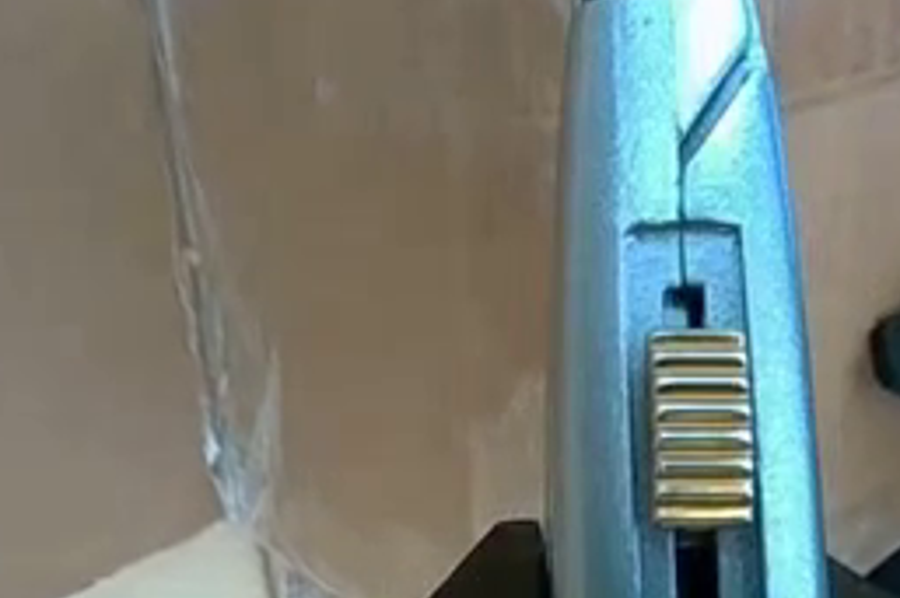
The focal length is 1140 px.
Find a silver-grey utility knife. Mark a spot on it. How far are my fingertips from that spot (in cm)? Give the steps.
Where the fingertips would meet: pixel (622, 578), depth ≈ 11.0 cm
Silver-grey utility knife: pixel (667, 267), depth ≈ 8.2 cm
Forward = object depth - fingertip depth = 8.2 - 11.0 = -2.8 cm
Right of the fingertips ≈ 0.1 cm
Down from the fingertips ≈ -2.7 cm
Straight-line distance = √(forward² + right² + down²) = √((-2.8)² + 0.1² + (-2.7)²) = 3.9 cm
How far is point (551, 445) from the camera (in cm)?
8.3
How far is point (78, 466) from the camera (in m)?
0.188
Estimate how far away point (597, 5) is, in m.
0.089
